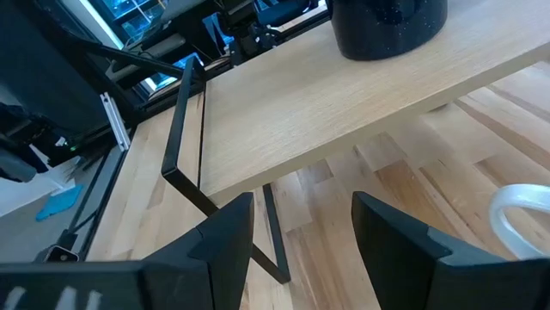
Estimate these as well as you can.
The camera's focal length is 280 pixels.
### Could you tell me the side and height adjustment to line the gripper up with the black mug at (382,27)?
right 6.6 cm and up 7.3 cm

### What distance is the handle at (528,196) from the robot's fingertips?
about 13.5 cm

### How far in front of the end effector tip, along its axis, is the black mug at (382,27)?
about 13.4 cm

